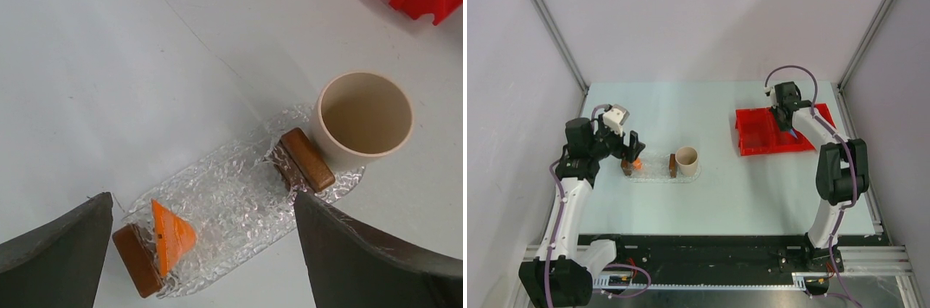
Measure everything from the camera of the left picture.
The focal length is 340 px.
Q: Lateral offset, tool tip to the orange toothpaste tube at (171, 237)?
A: 2.1 cm to the left
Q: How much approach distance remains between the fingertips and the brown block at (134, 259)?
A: 2.6 cm
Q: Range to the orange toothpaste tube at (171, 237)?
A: 21.8 cm
